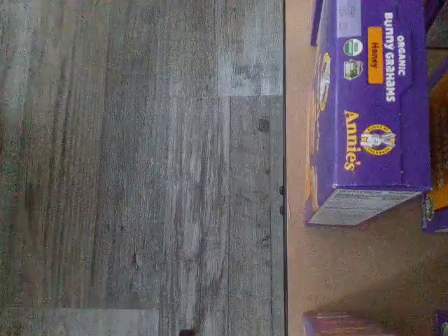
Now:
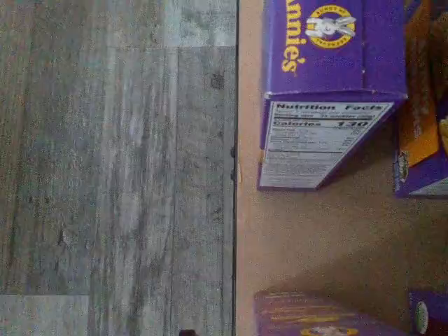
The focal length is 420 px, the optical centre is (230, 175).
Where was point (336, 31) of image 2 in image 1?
[382, 143]
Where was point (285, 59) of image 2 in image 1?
[347, 161]
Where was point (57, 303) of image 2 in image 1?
[131, 316]
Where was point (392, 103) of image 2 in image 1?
[421, 191]
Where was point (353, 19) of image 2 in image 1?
[394, 135]
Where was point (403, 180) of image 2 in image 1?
[429, 220]
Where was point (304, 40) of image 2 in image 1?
[359, 149]
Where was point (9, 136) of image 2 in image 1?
[89, 173]
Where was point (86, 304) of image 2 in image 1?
[156, 317]
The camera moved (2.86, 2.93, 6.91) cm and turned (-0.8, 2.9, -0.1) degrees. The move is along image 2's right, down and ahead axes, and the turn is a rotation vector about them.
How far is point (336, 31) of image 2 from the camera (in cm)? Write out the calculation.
Same point in image 1: (382, 143)
Lens distortion: small
With the camera's turn undone = (382, 143) rotated by (0.8, -2.9, 0.1) degrees = (359, 138)
Disparity in y = 138 - 31 = 107 px
Pixels from centre = 138 - 175 = -37 px
Depth = (focal length * move down - pixels from centre * move ahead) / disparity = (420 * 2.93 - (-37) * 6.91) / 107 = (1230.6 - (-255.67)) / 107 = 1486.27 / 107 = 13.9 cm
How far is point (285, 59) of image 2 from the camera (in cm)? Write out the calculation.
Same point in image 1: (347, 161)
Lens distortion: small
With the camera's turn undone = (347, 161) rotated by (0.8, -2.9, 0.1) degrees = (324, 156)
Disparity in y = 156 - 59 = 97 px
Pixels from centre = 156 - 175 = -19 px
Depth = (focal length * move down - pixels from centre * move ahead) / disparity = (420 * 2.93 - (-19) * 6.91) / 97 = (1230.6 - (-131.29)) / 97 = 1361.89 / 97 = 14.0 cm
